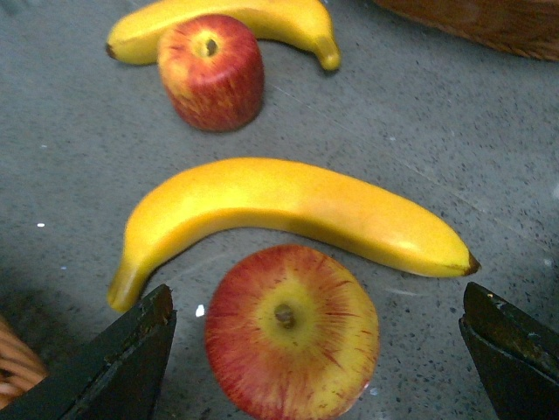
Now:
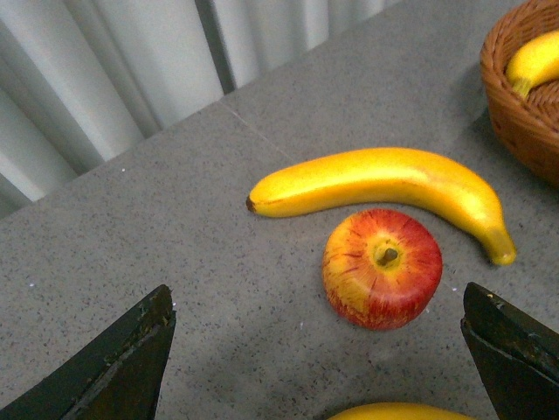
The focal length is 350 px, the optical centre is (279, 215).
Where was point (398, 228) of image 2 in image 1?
[219, 25]
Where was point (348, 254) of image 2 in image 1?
[172, 47]
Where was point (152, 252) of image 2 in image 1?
[21, 109]
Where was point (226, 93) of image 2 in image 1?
out of view
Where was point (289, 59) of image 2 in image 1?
out of view
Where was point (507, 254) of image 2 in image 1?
[330, 54]
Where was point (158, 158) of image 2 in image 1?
[25, 32]
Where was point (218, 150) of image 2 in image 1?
[88, 18]
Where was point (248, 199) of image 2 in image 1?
[106, 43]
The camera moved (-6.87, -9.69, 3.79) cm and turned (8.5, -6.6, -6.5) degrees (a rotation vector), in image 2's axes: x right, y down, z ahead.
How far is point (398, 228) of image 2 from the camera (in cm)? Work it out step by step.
In image 1: (219, 25)
Lens distortion: small
Corrected for the turn = (219, 25) rotated by (-8.5, 6.6, 6.5) degrees = (280, 86)
Shift in y = 86 - 228 = -142 px
Pixels from centre = 86 - 215 = -129 px
Depth = (focal length * move down - pixels from centre * move ahead) / shift = (350 * (-9.69) - (-129) * 3.79) / (-142) = (-3391.5 - (-488.91)) / (-142) = -2902.59 / (-142) = 20.4 cm
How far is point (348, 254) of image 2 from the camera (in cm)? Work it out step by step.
In image 1: (172, 47)
Lens distortion: small
Corrected for the turn = (172, 47) rotated by (-8.5, 6.6, 6.5) degrees = (235, 102)
Shift in y = 102 - 254 = -152 px
Pixels from centre = 102 - 215 = -113 px
Depth = (focal length * move down - pixels from centre * move ahead) / shift = (350 * (-9.69) - (-113) * 3.79) / (-152) = (-3391.5 - (-428.27)) / (-152) = -2963.23 / (-152) = 19.5 cm
